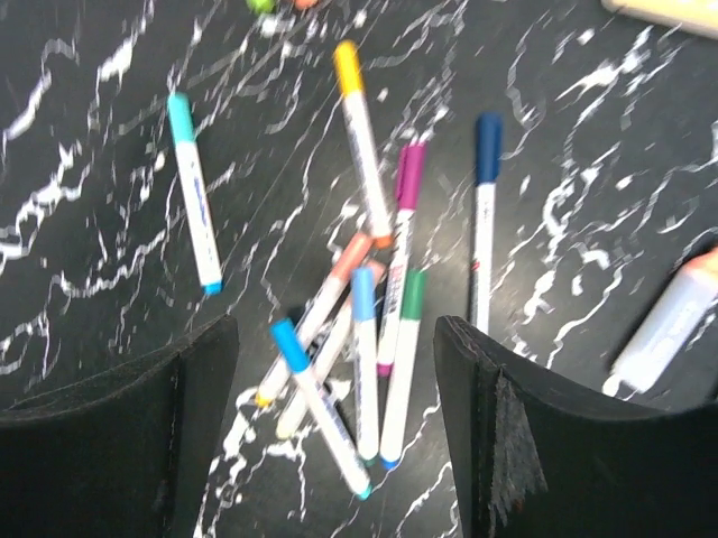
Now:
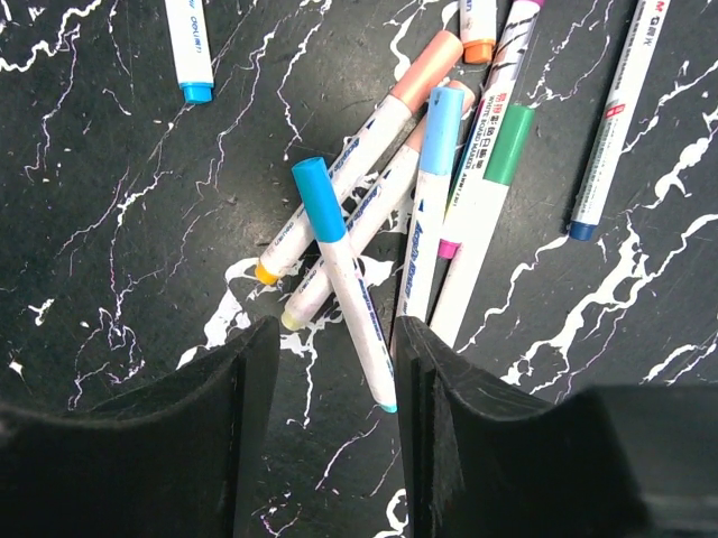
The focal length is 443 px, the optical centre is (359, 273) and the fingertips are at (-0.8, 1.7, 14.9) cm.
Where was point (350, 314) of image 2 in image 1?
[320, 422]
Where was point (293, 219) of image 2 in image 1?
[277, 358]
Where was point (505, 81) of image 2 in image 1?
[401, 257]
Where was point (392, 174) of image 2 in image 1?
[338, 322]
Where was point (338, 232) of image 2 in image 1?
[302, 367]
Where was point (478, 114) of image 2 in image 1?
[388, 278]
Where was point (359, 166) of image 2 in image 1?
[316, 320]
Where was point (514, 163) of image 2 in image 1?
[418, 305]
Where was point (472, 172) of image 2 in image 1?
[390, 315]
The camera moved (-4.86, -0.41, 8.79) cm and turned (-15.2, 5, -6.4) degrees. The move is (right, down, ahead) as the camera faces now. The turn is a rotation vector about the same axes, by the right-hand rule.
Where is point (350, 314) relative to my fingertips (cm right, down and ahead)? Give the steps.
In image 1: (320, 422)
Lens distortion: small
Without the rotation = (320, 422) rotated by (15.2, -5, 6.4) degrees = (274, 293)
Disparity in x = 274 - 350 = -76 px
Pixels from centre = 274 - 359 = -85 px
Depth = (focal length * move right - pixels from centre * move ahead) / disparity = (443 * (-4.86) - (-85) * 8.79) / (-76) = (-2152.98 - (-747.15)) / (-76) = -1405.83 / (-76) = 18.5 cm
Right of the camera = (x - centre x) * depth / focal length = (350 - 359) * 18.5 / 443 = -0.4 cm
Down from the camera = (y - centre y) * depth / focal length = (314 - 273) * 18.5 / 443 = 1.7 cm
Offset = (right, down, depth) - fingertips = (-0.4, 1.7, 18.5) - (-0.8, 1.7, 14.9) = (0.4, 0.0, 3.6) cm
Between the fingers? no
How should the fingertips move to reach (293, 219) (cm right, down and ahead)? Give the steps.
In image 1: (277, 358)
Lens distortion: small
Without the rotation = (277, 358) rotated by (15.2, -5, 6.4) degrees = (235, 228)
Disparity in x = 235 - 293 = -58 px
Pixels from centre = 235 - 359 = -124 px
Depth = (focal length * move right - pixels from centre * move ahead) / disparity = (443 * (-4.86) - (-124) * 8.79) / (-58) = (-2152.98 - (-1089.96)) / (-58) = -1063.02 / (-58) = 18.3 cm
Right of the camera = (x - centre x) * depth / focal length = (293 - 359) * 18.3 / 443 = -2.7 cm
Down from the camera = (y - centre y) * depth / focal length = (219 - 273) * 18.3 / 443 = -2.2 cm
Offset = (right, down, depth) - fingertips = (-2.7, -2.2, 18.3) - (-0.8, 1.7, 14.9) = (-1.9, -3.9, 3.4) cm
Between the fingers? no
